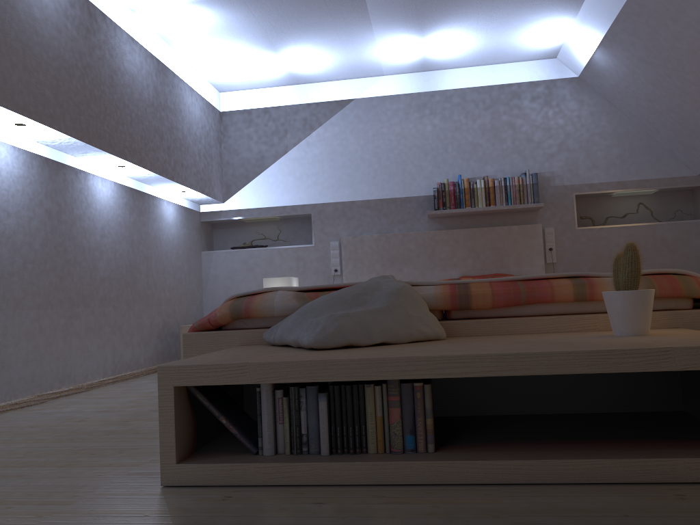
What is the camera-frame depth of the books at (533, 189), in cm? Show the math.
Edges: (528, 170), (530, 202)
Actual span across the view ≈ 26.1 cm
Apparent span = √((530 - 528)² + (202 - 170)²) = 32 px
Focal length ≈ 610 px
Depth = focal length · actual span / apparent span = 610 · 26.1 / 32 = 497.5 cm
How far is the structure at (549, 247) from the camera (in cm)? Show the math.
Edges: (549, 227), (551, 263)
Actual span across the view ≈ 29.5 cm
Apparent span = √((551 - 549)² + (263 - 227)²) = 36 px
Depth = focal length · actual span / apparent span = 610 · 29.5 / 36 = 499.9 cm
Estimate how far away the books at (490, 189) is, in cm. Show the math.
Edges: (486, 176), (491, 206)
Actual span across the view ≈ 24.6 cm
Apparent span = √((491 - 486)² + (206 - 176)²) = 30 px
Depth = focal length · actual span / apparent span = 610 · 24.6 / 30 = 500.2 cm
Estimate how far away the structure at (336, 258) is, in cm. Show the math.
Edges: (334, 241), (335, 275)
Actual span across the view ≈ 29.5 cm
Apparent span = √((335 - 334)² + (275 - 241)²) = 34 px
Depth = focal length · actual span / apparent span = 610 · 29.5 / 34 = 529.3 cm
